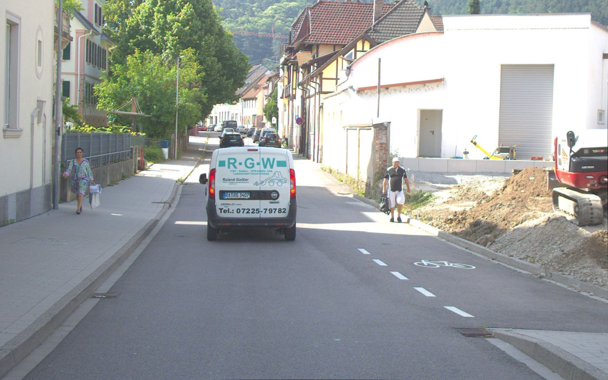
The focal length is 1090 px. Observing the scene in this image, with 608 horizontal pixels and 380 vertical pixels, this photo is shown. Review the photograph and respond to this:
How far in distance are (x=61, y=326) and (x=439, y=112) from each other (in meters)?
38.9

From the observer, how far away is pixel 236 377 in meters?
7.81

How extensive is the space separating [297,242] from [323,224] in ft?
16.0

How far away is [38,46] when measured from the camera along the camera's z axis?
2359 cm

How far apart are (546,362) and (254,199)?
39.3ft

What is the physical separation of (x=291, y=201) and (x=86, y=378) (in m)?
12.9

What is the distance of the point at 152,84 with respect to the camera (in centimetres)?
6740

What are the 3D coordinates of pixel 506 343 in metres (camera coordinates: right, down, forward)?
(1.82, 1.39, 9.67)

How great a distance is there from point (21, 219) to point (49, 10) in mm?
5416

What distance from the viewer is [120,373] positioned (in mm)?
8016

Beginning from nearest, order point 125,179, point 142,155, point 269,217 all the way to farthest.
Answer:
point 269,217
point 125,179
point 142,155

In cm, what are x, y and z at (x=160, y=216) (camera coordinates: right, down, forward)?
(-358, 76, 2755)

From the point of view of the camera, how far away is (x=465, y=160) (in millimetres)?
37204

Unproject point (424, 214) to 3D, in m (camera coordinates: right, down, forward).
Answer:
(3.33, 0.77, 29.41)

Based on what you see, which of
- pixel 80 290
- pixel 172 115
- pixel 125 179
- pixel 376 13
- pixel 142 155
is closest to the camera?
pixel 80 290

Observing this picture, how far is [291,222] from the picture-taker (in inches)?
804

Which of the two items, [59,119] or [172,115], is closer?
[59,119]

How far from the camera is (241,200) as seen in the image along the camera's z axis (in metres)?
20.4

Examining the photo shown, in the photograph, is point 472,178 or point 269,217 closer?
point 269,217

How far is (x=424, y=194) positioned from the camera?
32793mm

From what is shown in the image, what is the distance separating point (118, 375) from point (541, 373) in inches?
126

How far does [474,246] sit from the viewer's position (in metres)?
21.7

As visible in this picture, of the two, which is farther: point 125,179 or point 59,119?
point 125,179
